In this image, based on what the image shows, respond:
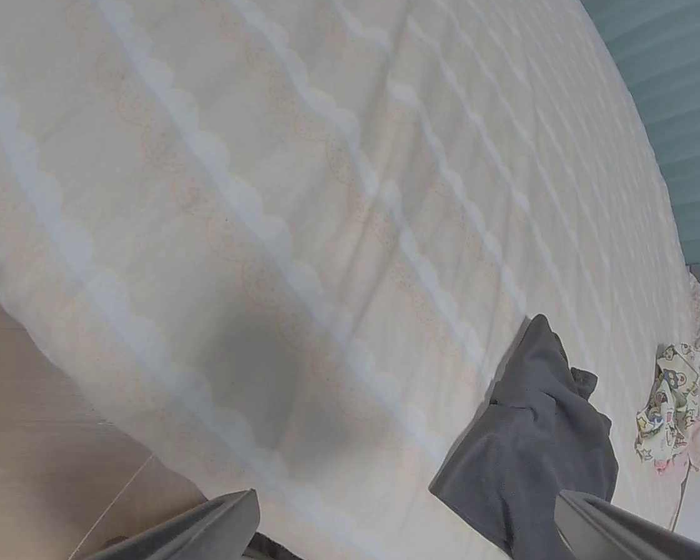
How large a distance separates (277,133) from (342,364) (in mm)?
133

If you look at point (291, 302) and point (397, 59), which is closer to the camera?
point (291, 302)

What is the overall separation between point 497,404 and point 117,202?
0.26 m

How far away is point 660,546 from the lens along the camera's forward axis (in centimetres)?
3.1

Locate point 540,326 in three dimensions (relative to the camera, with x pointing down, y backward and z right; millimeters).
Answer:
(35, -240, 158)

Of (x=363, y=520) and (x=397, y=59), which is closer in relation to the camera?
(x=363, y=520)

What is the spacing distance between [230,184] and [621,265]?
0.57 m

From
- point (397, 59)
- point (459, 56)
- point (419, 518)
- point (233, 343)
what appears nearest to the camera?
point (233, 343)

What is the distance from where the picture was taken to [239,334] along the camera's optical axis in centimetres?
15.1

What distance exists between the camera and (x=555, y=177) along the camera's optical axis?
338mm

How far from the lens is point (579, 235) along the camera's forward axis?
34.9 centimetres

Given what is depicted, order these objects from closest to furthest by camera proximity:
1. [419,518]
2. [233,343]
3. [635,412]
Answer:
[233,343] → [419,518] → [635,412]

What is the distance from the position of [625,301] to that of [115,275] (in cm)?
62.3

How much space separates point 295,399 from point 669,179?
1834 mm

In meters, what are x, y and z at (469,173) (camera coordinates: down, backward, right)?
(-0.090, -0.253, 0.094)

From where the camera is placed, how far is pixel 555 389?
218 mm

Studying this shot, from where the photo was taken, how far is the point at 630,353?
0.41 m

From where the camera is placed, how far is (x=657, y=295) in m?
0.56

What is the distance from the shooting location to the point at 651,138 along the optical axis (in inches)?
41.03

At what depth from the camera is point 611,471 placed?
26.6 cm

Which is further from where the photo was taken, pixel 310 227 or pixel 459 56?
pixel 459 56

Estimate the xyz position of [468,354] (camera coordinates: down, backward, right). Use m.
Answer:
(0.053, -0.218, 0.085)
